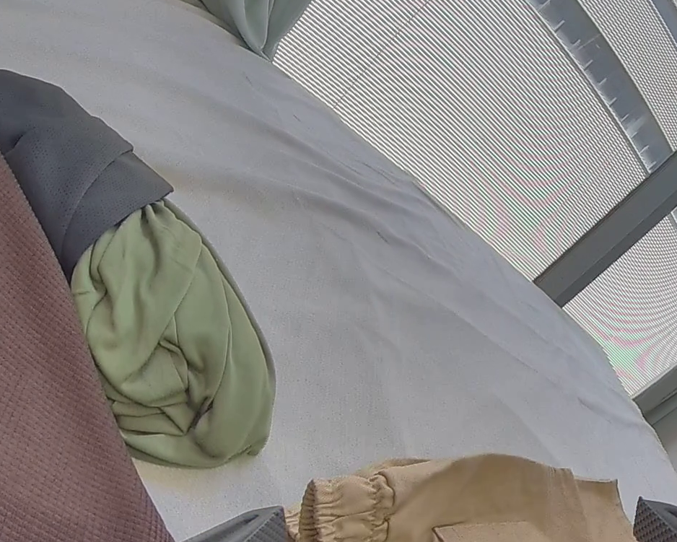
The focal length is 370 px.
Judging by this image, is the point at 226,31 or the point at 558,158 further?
the point at 558,158

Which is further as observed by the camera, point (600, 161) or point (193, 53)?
point (600, 161)

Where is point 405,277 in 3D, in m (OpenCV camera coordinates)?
(0.082, 0.007, 0.466)

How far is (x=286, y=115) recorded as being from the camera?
646mm

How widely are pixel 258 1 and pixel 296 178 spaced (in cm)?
67.1

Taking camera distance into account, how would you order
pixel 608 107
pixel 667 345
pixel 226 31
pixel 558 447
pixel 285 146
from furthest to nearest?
pixel 667 345 → pixel 608 107 → pixel 226 31 → pixel 285 146 → pixel 558 447

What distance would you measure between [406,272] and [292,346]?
25.7 centimetres

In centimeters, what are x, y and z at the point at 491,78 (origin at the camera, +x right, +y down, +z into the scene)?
(42.6, -60.0, 101.4)

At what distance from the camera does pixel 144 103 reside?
351 mm

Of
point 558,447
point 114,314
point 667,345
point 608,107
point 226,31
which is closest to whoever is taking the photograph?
point 114,314

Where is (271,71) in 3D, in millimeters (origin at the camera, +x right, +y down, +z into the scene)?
(-175, -465, 860)

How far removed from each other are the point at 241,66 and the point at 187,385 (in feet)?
2.313

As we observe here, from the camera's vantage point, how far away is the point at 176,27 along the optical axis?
606 millimetres

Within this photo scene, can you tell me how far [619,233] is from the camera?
3.691 feet

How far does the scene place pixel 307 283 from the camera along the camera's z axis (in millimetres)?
324

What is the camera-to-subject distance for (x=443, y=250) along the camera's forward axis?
0.699 m

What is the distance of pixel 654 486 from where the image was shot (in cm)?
49.2

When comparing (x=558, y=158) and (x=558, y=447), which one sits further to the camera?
(x=558, y=158)

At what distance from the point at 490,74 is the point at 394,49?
29.4 cm

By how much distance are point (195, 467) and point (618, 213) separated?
5.026 feet

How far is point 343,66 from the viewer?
103.5 cm

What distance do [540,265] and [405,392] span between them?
128.4 centimetres

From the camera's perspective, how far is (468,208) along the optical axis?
1245 mm
